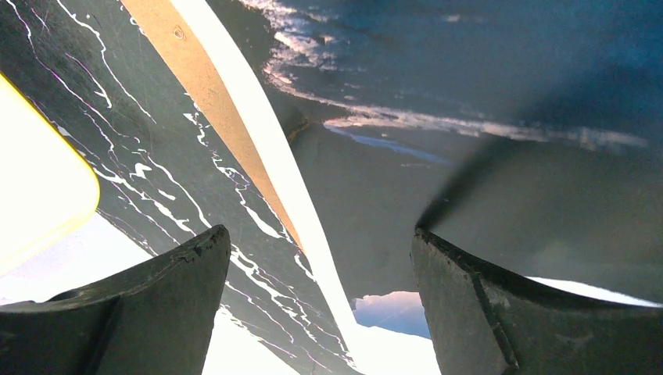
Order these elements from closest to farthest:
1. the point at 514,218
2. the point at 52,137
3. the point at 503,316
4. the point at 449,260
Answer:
the point at 503,316, the point at 449,260, the point at 514,218, the point at 52,137

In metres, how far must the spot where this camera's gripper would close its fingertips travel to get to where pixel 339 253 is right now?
0.038

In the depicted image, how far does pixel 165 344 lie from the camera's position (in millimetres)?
89

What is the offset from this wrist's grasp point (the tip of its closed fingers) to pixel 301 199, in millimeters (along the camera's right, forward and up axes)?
(-9, 12, 14)

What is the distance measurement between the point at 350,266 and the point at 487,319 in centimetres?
11.2

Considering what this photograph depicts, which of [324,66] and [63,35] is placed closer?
[324,66]

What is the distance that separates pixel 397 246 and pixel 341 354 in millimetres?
178

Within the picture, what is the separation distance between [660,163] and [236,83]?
0.136 m

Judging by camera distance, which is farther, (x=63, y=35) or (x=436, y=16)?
(x=63, y=35)

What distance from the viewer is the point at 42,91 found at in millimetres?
172

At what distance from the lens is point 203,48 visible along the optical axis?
4.68 inches

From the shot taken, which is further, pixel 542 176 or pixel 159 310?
pixel 542 176

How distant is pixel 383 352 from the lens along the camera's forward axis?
0.848 feet

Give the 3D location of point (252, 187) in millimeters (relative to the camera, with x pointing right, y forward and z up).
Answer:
(-37, 169, 2)

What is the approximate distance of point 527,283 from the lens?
83 mm

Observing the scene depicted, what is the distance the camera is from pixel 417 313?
199 mm

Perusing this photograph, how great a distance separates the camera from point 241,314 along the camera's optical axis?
0.309 meters

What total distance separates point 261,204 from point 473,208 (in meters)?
0.102

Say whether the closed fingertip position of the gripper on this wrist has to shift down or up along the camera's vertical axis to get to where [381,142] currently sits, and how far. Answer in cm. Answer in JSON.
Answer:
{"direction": "up", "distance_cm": 3.5}

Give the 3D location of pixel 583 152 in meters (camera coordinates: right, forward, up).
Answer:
(0.076, 0.099, 0.011)

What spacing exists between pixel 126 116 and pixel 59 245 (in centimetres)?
17.7

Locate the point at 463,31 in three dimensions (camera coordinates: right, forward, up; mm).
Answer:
(36, 87, 42)

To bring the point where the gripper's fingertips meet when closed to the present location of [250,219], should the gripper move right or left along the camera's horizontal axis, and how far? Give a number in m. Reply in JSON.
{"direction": "left", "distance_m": 0.040}

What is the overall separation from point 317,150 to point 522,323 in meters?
0.092

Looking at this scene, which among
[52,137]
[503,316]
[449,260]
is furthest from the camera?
[52,137]

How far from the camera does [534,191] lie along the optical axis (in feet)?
0.374

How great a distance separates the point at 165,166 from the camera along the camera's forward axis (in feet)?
0.599
